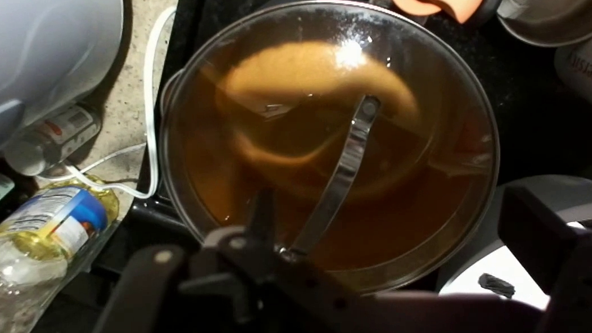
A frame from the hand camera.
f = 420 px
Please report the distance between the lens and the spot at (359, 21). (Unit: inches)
9.2 inches.
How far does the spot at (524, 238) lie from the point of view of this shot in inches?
5.5 inches.
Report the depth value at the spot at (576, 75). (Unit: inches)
13.3 inches.
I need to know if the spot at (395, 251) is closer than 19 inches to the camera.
Yes.
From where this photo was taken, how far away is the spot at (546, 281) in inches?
5.1 inches.
